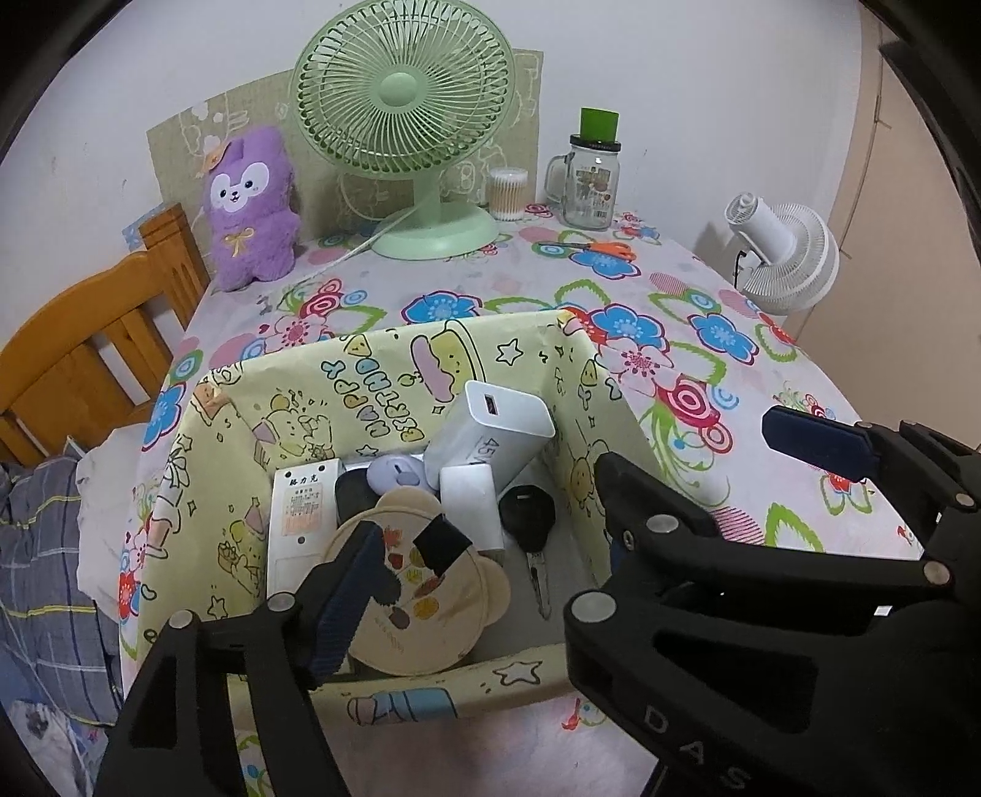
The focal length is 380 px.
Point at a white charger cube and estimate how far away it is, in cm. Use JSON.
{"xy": [468, 496], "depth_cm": 17.1}
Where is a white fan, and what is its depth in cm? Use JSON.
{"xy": [795, 247], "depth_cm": 53.6}
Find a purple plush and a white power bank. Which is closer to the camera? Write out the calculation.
Purple plush: at (246, 192), depth ≈ 32.2 cm
White power bank: at (498, 427), depth ≈ 16.6 cm
Comparison: 16.6 < 32.2
Closer: white power bank
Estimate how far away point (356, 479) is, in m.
0.197
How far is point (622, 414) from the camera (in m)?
0.138
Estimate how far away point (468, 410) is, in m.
0.165
